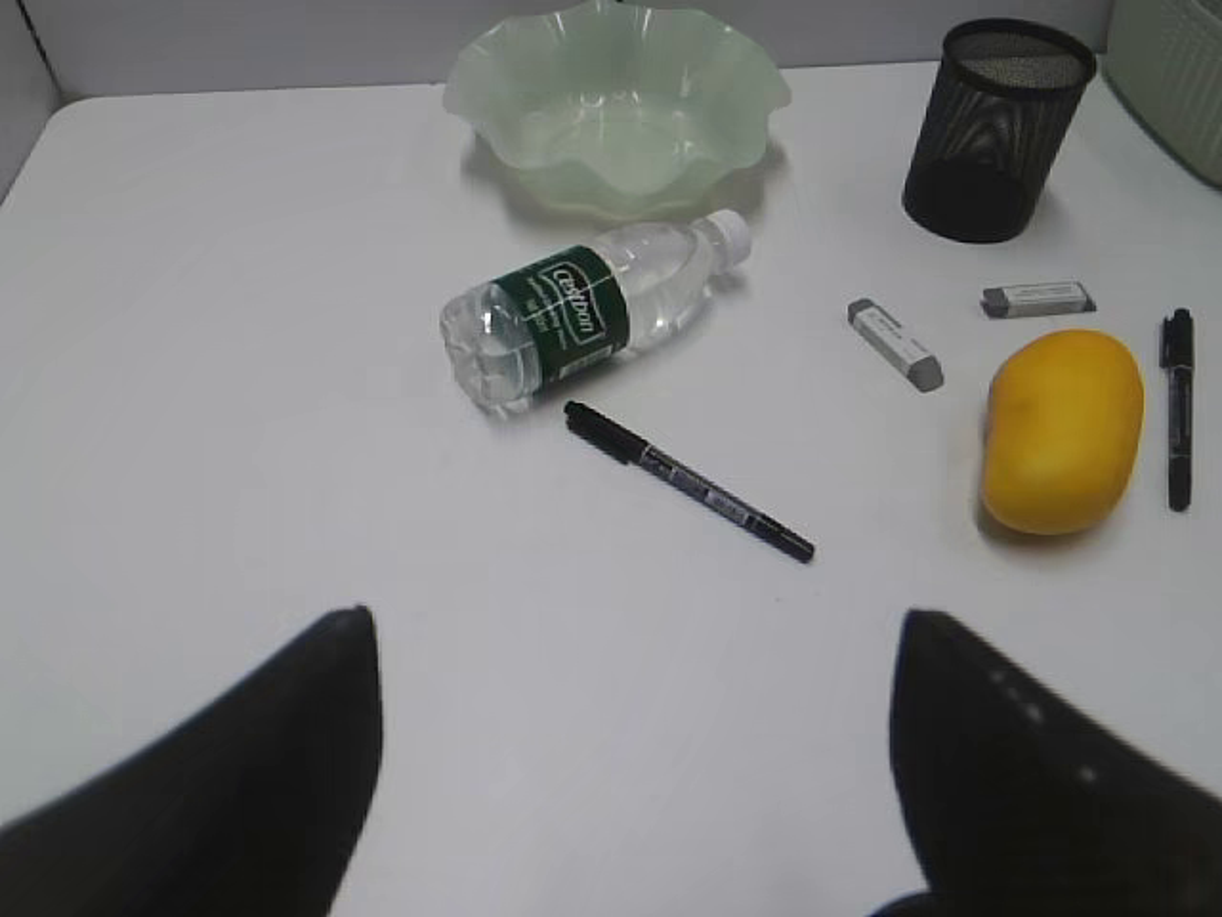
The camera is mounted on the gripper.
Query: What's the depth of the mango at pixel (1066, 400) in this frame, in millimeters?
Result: 409
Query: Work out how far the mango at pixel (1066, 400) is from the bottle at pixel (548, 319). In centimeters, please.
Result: 23.3
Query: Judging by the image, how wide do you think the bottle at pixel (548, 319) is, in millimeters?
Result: 54
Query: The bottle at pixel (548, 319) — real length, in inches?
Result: 6.9
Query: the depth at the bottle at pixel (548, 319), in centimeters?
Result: 44.6
